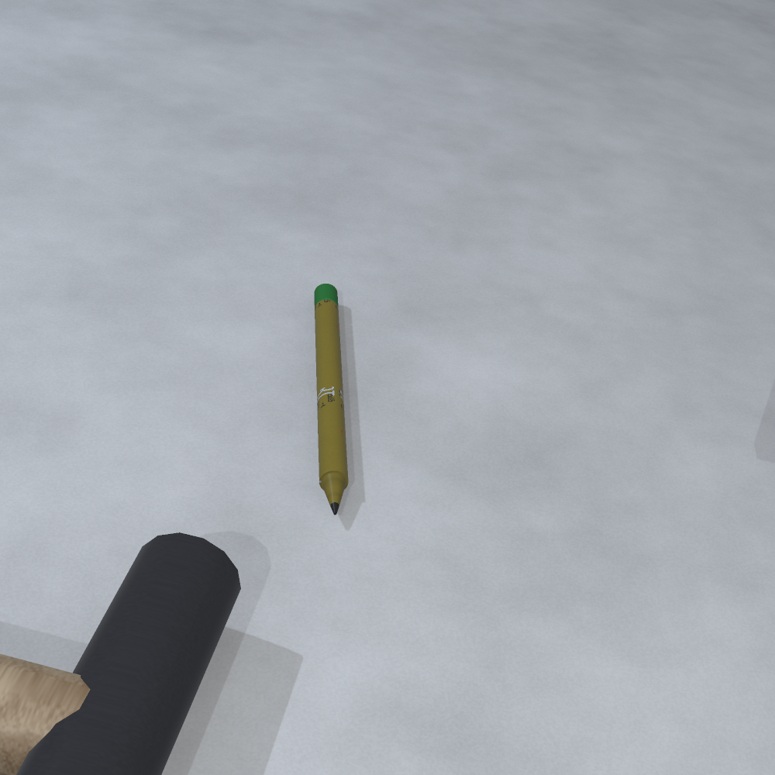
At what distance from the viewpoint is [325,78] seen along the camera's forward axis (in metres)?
0.649

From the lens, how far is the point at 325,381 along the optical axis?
401 millimetres

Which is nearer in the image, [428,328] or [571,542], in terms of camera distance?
[571,542]

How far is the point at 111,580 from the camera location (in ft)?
1.059

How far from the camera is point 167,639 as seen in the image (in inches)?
10.83

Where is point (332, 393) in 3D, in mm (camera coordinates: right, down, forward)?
(-17, 2, 395)

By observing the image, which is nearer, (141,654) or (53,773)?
(53,773)

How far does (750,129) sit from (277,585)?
0.470 m

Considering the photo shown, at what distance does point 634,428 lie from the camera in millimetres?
423

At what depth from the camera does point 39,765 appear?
0.244 metres

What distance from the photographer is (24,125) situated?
0.541 meters

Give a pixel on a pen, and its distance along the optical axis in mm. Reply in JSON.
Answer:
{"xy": [330, 397], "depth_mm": 394}

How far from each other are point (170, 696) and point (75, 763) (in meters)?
0.029

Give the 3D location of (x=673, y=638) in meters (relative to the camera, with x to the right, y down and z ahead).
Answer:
(0.077, 0.068, 0.340)

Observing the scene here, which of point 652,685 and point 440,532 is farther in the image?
point 440,532

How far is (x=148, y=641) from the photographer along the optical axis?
272 mm

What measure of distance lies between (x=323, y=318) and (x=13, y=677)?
0.660ft

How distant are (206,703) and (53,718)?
0.048 metres
